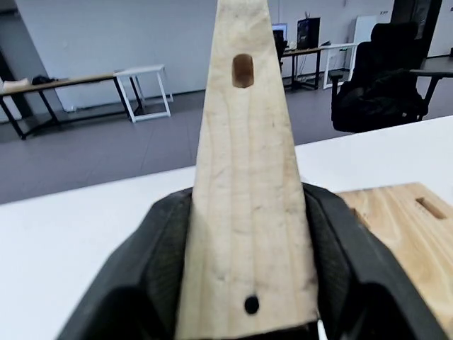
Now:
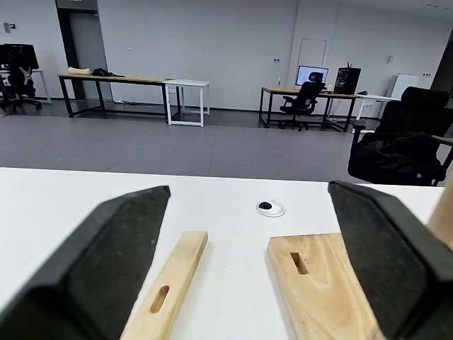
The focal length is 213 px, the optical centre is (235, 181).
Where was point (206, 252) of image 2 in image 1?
hidden
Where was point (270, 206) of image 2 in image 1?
hidden
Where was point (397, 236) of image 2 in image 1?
on the gripper
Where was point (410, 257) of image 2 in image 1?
on the gripper
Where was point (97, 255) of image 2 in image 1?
on the gripper
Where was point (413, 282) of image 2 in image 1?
on the gripper
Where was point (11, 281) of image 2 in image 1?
out of view
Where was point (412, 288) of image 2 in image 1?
on the gripper
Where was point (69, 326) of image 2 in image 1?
on the gripper
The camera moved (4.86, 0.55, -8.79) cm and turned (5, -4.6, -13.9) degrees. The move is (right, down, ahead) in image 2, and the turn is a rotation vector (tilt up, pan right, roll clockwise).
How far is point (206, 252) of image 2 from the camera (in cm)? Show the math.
Match in image 1: hidden, so can't triangulate
Estimated depth ~ 33.3 cm
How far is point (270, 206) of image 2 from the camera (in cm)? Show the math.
Match in image 1: hidden, so can't triangulate
Estimated depth ~ 46.7 cm
